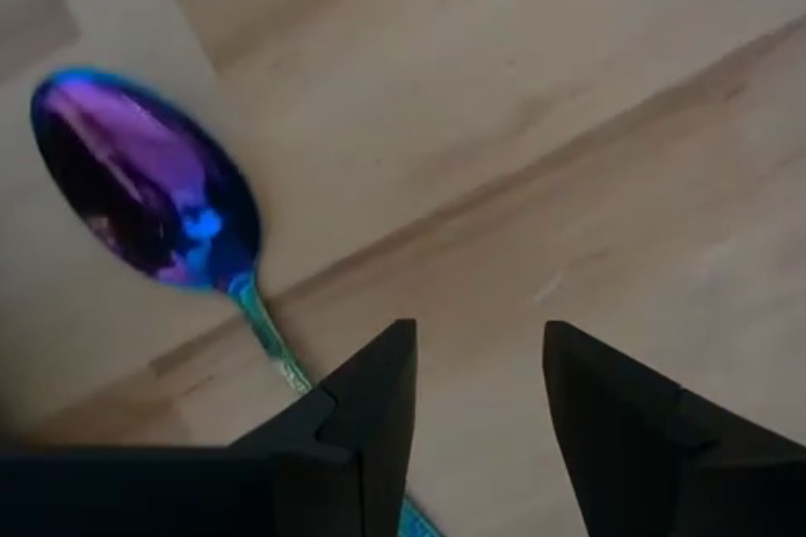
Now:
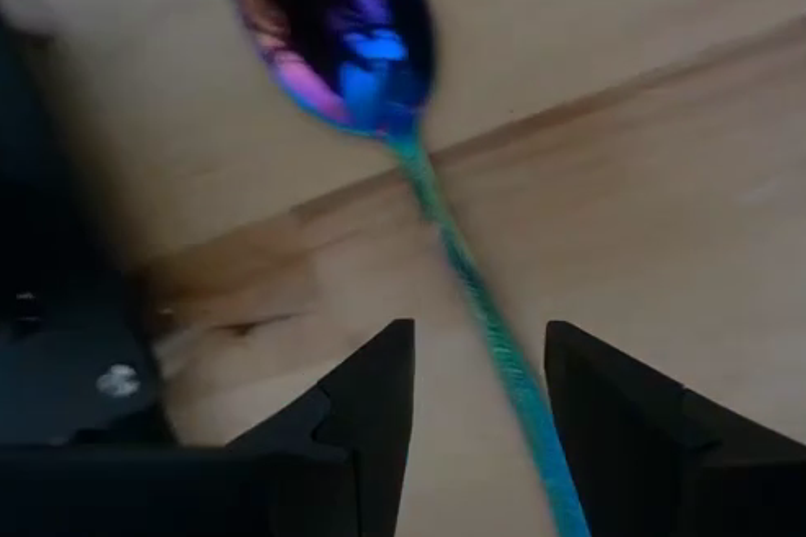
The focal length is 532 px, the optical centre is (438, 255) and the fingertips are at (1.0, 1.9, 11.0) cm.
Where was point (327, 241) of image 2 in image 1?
[187, 387]
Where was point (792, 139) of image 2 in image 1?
[559, 248]
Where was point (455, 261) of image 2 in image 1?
[299, 387]
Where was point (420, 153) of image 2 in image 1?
[257, 299]
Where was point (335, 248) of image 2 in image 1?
[195, 392]
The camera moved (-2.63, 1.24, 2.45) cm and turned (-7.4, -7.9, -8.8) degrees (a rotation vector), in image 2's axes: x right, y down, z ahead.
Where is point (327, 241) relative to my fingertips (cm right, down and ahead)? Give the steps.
Match in image 1: (187, 387)
Lens distortion: small
With the camera's turn undone = (187, 387) rotated by (7.4, 7.9, 8.8) degrees = (265, 280)
Shift in x = 265 − 327 = -62 px
Pixels from centre = 265 − 438 = -173 px
Depth = (focal length × move right − pixels from centre × move ahead) ÷ shift = (532 × (-2.63) − (-173) × 2.45) ÷ (-62) = (-1399.16 − (-423.85)) ÷ (-62) = -975.31 ÷ (-62) = 15.7 cm
Right of the camera = (x − centre x) × depth ÷ focal length = (327 − 438) × 15.7 ÷ 532 = -3.3 cm
Down from the camera = (y − centre y) × depth ÷ focal length = (241 − 255) × 15.7 ÷ 532 = -0.4 cm
Offset = (right, down, depth) − fingertips = (-3.3, -0.4, 15.7) − (1.0, 1.9, 11.0) = (-4.3, -2.3, 4.7) cm
Is that point where the fingertips would close? no
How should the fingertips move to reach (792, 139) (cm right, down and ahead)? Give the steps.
Match in image 1: (559, 248)
Lens distortion: small
With the camera's turn undone = (559, 248) rotated by (7.4, 7.9, 8.8) degrees = (645, 203)
Shift in x = 645 − 792 = -147 px
Pixels from centre = 645 − 438 = 207 px
Depth = (focal length × move right − pixels from centre × move ahead) ÷ shift = (532 × (-2.63) − 207 × 2.45) ÷ (-147) = (-1399.16 − 507.15) ÷ (-147) = -1906.31 ÷ (-147) = 13.0 cm
Right of the camera ≈ 8.8 cm
Down from the camera ≈ -2.9 cm
Offset = (right, down, depth) − fingertips = (8.8, -2.9, 13.0) − (1.0, 1.9, 11.0) = (7.8, -4.8, 2.0) cm
Is that point where the fingertips would close? no
